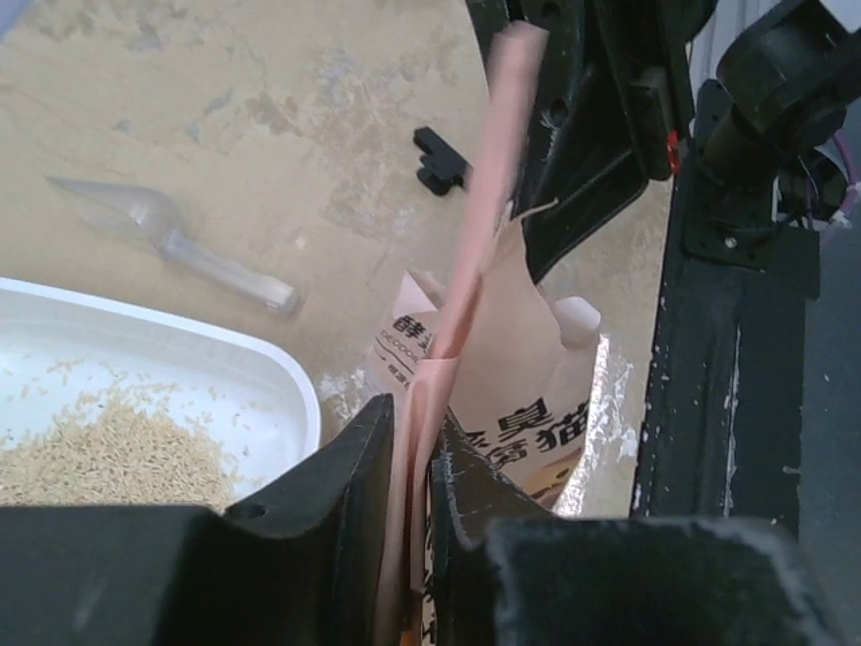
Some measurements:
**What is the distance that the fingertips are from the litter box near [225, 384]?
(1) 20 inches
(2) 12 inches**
(2)

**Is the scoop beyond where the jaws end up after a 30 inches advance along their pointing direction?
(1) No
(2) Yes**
(1)

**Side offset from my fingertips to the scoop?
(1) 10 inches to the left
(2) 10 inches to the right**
(1)

